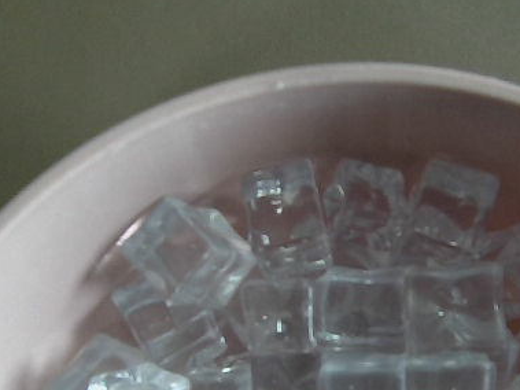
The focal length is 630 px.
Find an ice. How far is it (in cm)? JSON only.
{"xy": [283, 202], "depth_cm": 16.8}
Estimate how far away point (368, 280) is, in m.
0.168
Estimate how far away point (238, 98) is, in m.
0.119
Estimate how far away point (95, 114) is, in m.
0.213
